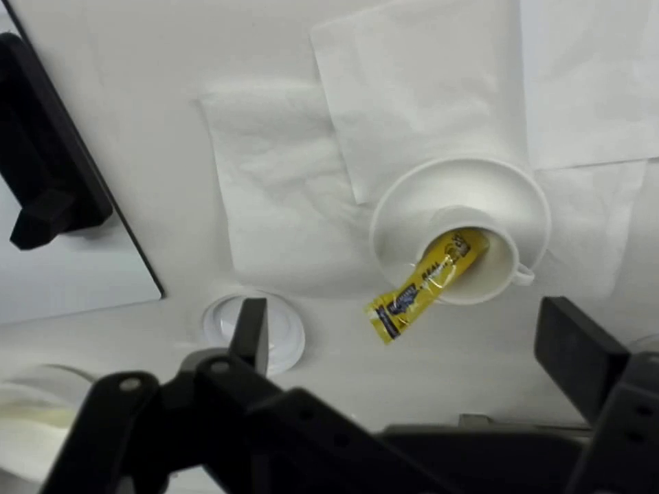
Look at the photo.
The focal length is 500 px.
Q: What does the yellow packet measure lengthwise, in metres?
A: 0.094
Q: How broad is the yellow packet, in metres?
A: 0.024
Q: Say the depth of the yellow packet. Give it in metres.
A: 0.320
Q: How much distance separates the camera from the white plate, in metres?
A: 0.339
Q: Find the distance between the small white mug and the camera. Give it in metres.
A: 0.333
